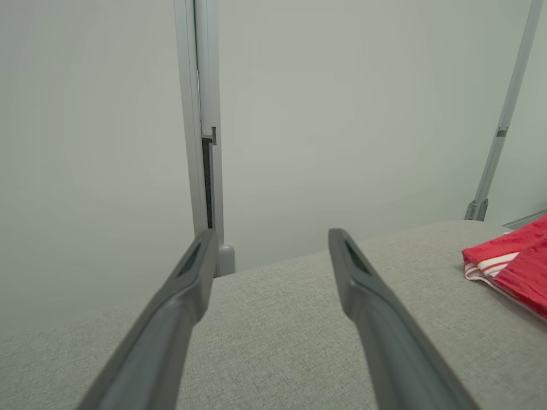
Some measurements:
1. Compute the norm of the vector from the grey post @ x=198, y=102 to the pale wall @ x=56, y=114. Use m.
roughly 0.230 m
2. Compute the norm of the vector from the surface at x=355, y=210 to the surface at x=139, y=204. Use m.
roughly 0.560 m
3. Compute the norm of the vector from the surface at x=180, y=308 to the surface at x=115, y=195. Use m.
roughly 0.530 m
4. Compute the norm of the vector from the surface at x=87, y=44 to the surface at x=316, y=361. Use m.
roughly 0.545 m
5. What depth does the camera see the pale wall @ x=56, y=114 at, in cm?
roughly 44.8 cm
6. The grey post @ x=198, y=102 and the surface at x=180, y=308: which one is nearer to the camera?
the surface at x=180, y=308
